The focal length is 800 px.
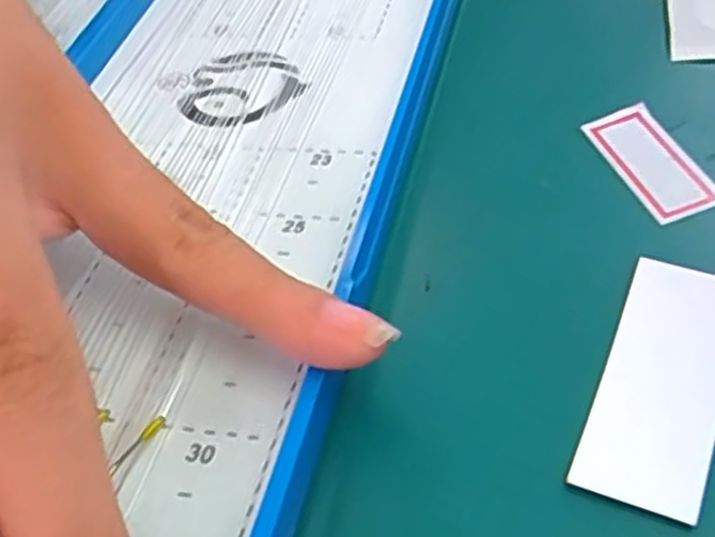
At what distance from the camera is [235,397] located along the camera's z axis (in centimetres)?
13.5

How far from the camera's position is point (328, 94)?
0.188m

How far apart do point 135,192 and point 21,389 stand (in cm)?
4.2

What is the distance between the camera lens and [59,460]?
107mm

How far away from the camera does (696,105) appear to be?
171 mm

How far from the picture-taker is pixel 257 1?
225 mm

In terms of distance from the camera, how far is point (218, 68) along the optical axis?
203 mm

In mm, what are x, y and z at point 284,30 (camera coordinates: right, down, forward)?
(-18, -61, 211)

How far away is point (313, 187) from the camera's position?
16.9 centimetres

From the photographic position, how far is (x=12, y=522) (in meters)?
0.103

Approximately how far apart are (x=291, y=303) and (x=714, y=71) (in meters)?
0.117

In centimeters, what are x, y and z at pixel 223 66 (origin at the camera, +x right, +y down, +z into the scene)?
(-3.3, -5.0, 20.4)

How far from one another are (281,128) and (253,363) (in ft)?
0.210

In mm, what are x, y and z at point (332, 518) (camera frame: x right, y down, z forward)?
(-4, 40, 128)

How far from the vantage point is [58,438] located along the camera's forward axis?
0.355 feet
